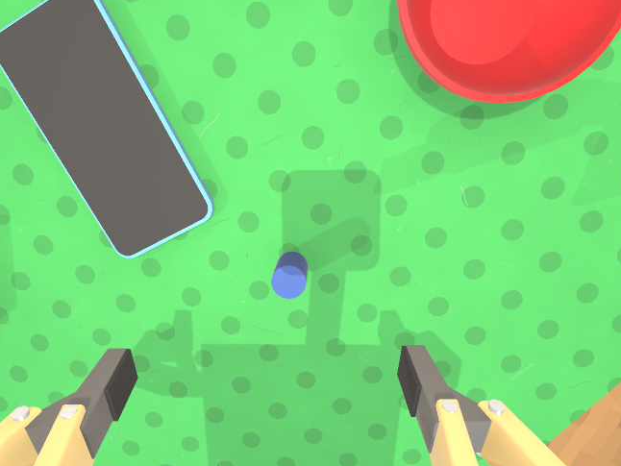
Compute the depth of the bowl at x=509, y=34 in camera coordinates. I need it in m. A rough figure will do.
Somewhere near 0.20 m.
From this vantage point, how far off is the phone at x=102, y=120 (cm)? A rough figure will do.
It's 21 cm away.
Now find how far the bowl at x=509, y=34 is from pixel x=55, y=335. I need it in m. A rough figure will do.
Roughly 0.33 m in a straight line.
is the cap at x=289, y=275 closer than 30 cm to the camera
Yes.
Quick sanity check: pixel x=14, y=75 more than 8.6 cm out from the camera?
Yes.
